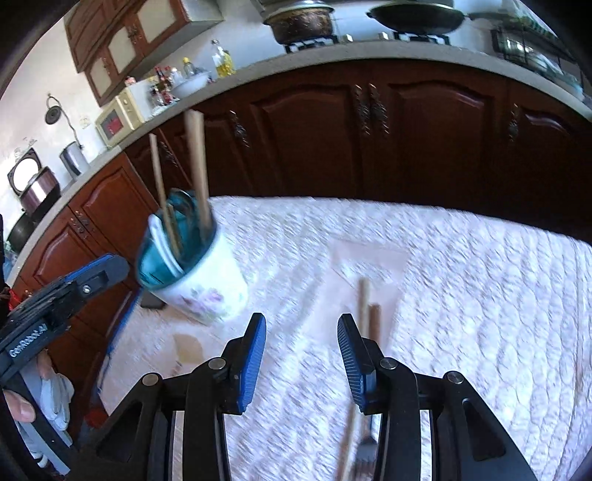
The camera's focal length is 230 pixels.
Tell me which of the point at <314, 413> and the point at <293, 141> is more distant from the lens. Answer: point at <293, 141>
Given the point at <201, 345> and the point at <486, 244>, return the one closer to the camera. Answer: point at <486, 244>
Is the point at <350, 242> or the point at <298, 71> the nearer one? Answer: point at <350, 242>
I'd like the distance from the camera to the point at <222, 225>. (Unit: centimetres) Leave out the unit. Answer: 36.8
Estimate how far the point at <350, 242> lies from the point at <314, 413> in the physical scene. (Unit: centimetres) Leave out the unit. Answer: 20.3
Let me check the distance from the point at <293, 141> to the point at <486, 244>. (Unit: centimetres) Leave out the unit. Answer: 60.8
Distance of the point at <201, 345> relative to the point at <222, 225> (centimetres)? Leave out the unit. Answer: 19.9
